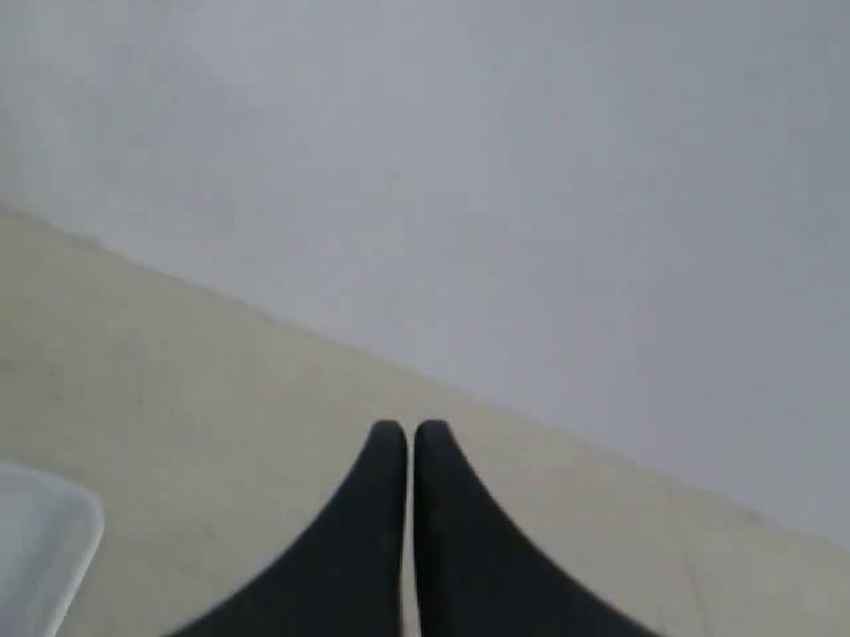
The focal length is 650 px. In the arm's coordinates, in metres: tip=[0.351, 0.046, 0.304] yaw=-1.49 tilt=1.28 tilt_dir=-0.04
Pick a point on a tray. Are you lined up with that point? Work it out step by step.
Tray: pixel (40, 544)
Going straight down, the gripper lands: below the image
Offset right in the image ≈ -0.094 m
Offset up in the image ≈ 0.130 m
Image right, in the arm's axes = (cos(yaw), sin(yaw)) = (cos(-1.49), sin(-1.49)) = (0.081, -0.997)
Image up, in the arm's axes = (-sin(yaw), cos(yaw)) = (0.997, 0.081)
Move = offset right * image right + offset up * image up = -0.094 * (0.081, -0.997) + 0.130 * (0.997, 0.081) = (0.122, 0.104) m
Goal = tip + move = (0.351, 0.046) + (0.122, 0.104) = (0.473, 0.150) m
Length of the move = sqrt(0.122^2 + 0.104^2) = 0.160 m
Lined up (within 0.02 m)? 0.160 >= 0.02, so no
